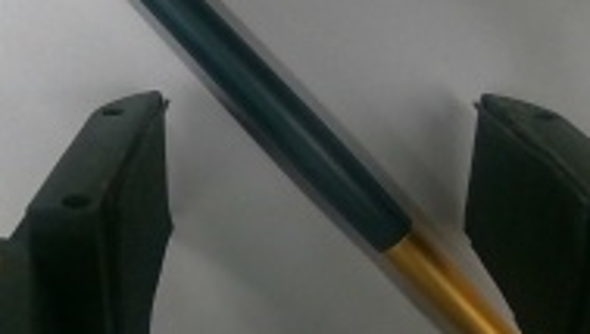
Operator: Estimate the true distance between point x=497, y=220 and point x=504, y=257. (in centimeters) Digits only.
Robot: 0.5
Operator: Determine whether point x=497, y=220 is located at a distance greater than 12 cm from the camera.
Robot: no
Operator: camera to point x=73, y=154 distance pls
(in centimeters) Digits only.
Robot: 7.6
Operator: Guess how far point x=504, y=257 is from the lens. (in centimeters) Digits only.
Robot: 8.9
